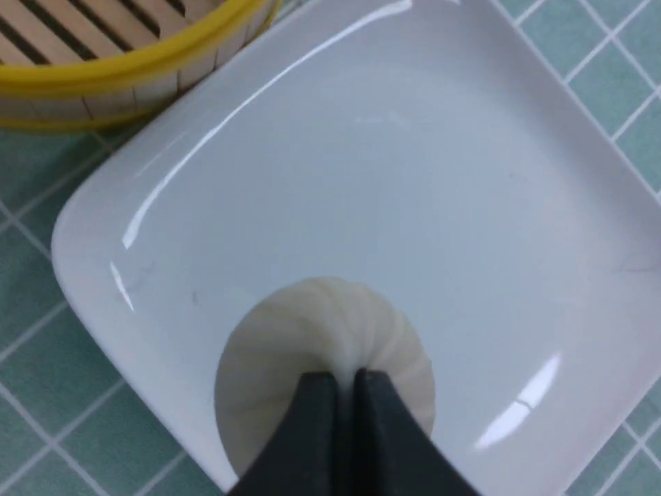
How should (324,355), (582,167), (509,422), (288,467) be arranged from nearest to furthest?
(288,467) < (324,355) < (509,422) < (582,167)

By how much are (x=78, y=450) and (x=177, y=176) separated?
0.386 ft

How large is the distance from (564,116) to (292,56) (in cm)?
13.8

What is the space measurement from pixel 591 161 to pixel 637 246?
49mm

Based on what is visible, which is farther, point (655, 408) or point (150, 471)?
point (655, 408)

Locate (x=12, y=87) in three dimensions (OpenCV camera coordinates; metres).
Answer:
(-0.104, -0.053, 0.203)

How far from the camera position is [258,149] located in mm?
270

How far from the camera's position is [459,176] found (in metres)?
0.296

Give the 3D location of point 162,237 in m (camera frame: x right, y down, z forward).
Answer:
(-0.069, -0.004, 0.255)

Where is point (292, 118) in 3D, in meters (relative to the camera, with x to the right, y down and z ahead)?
(-0.017, -0.058, 0.276)

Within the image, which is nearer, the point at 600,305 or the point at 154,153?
the point at 154,153

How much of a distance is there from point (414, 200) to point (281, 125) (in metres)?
0.070

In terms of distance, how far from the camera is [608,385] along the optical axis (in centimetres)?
30.4

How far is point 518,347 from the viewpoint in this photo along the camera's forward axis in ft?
0.966

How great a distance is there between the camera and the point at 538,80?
31.0 centimetres

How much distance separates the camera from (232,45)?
0.247 meters

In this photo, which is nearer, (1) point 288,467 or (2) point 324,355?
(1) point 288,467

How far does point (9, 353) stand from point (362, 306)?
0.606 feet

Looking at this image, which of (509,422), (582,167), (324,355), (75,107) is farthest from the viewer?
(582,167)

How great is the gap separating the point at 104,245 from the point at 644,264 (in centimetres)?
25.5

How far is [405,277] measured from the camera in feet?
0.930

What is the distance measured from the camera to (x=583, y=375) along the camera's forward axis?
0.990ft

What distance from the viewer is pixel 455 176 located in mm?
295
